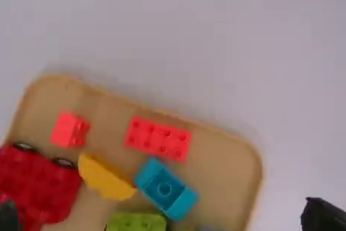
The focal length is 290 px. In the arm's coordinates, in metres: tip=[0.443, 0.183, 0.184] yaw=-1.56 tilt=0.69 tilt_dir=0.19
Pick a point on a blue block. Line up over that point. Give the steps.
Blue block: pixel (166, 189)
Where the gripper would land: (191, 189)
Offset right in the image ≈ -0.023 m
Offset up in the image ≈ 0.000 m
Image right, in the arm's axes = (cos(yaw), sin(yaw)) = (cos(-1.56), sin(-1.56)) = (0.011, -1.000)
Image up, in the arm's axes = (-sin(yaw), cos(yaw)) = (1.000, 0.011)
Move = offset right × image right + offset up × image up = -0.023 × (0.011, -1.000) + 0.000 × (1.000, 0.011) = (0.000, 0.023) m
Goal = tip + move = (0.443, 0.183) + (0.000, 0.023) = (0.443, 0.206) m
Length of the move = √(0.000² + 0.023²) = 0.023 m
Already lined up (within 0.02 m)? 0.023 ≥ 0.02, so no
